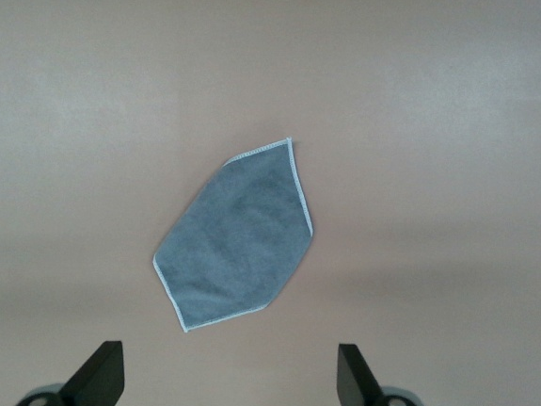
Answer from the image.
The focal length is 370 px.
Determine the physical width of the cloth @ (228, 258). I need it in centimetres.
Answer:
Approximately 24.5 centimetres.
